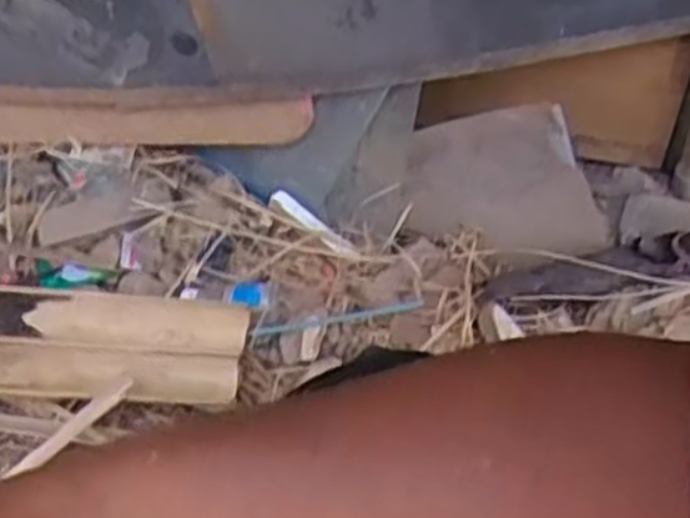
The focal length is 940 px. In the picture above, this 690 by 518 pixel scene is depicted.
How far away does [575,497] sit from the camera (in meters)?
0.314

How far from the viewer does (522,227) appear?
3.289 ft

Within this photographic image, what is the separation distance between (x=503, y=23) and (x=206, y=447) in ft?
2.096

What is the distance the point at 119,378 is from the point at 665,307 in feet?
1.769

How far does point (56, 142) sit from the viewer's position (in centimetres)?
107.3

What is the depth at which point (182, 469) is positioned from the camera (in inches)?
11.97

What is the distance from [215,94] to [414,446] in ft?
2.256

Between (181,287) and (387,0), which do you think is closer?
(387,0)

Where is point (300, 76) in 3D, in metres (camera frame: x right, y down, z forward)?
(-0.044, -0.179, 0.929)

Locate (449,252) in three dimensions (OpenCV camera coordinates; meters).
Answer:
(0.110, -0.007, 0.980)

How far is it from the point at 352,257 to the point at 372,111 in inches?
5.99

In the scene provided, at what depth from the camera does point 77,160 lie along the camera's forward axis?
3.478 feet

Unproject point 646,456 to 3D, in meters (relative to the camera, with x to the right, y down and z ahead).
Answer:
(0.105, 0.068, 0.320)

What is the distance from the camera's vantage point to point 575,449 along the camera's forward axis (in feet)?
1.034

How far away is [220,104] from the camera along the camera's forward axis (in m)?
0.955

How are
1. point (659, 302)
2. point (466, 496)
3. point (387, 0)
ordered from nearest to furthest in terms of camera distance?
point (466, 496)
point (387, 0)
point (659, 302)

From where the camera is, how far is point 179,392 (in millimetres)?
879

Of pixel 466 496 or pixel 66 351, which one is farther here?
pixel 66 351

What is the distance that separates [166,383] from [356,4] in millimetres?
387

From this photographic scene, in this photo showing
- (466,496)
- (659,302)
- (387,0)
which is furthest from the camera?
(659,302)

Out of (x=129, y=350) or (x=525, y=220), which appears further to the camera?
(x=525, y=220)

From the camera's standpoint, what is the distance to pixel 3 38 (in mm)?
991

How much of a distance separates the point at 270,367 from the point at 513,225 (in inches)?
11.81
